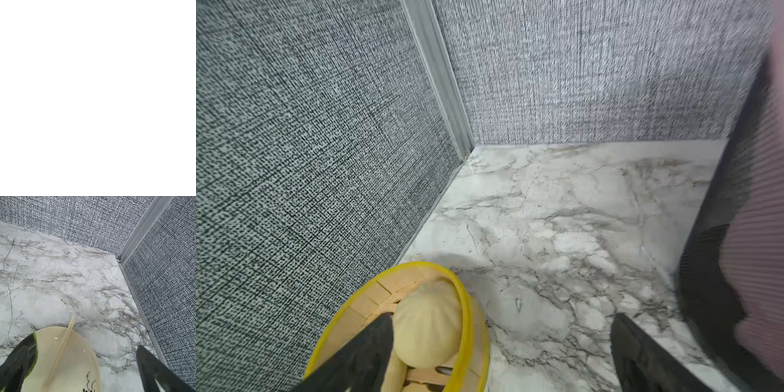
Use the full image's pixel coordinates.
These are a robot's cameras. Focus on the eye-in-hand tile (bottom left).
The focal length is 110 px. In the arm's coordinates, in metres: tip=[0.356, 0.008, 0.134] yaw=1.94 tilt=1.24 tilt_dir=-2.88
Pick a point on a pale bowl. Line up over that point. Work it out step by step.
Pale bowl: at (79, 358)
Going straight down, the gripper lands at: (59, 375)
Gap right in the picture ~ 0.031 m
Gap up in the picture ~ 0.025 m
Picture right, in the arm's axes = (cos(yaw), sin(yaw)) = (cos(1.94), sin(1.94)) = (-0.361, 0.933)
Picture up, in the arm's axes = (-sin(yaw), cos(yaw)) = (-0.933, -0.361)
Move = gap right * picture right + gap up * picture up = 0.031 * (-0.361, 0.933) + 0.025 * (-0.933, -0.361) = (-0.035, 0.020) m
New position = tip + move = (0.356, 0.008) + (-0.035, 0.020) = (0.321, 0.028) m
Length of the move = sqrt((-0.035)**2 + 0.020**2) = 0.040 m
Lined up before the move (within 0.02 m)? 0.040 >= 0.02, so no
